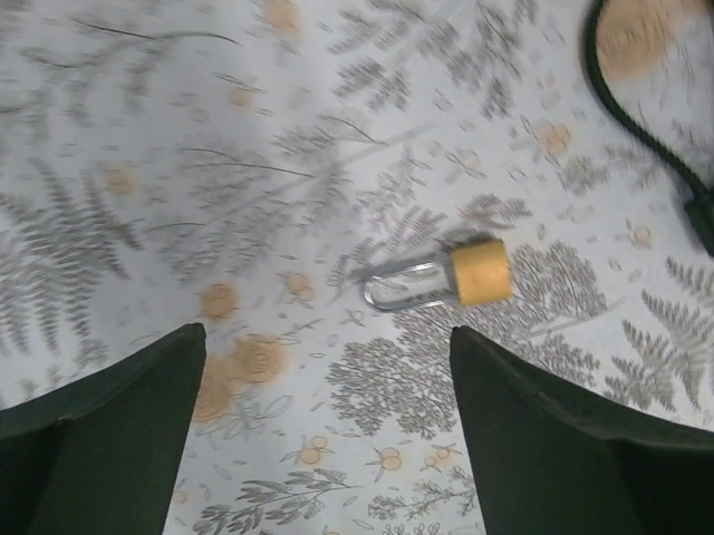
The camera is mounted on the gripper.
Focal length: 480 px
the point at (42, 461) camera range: 65 mm
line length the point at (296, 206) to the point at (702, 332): 221 mm
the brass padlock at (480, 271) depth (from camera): 236 mm
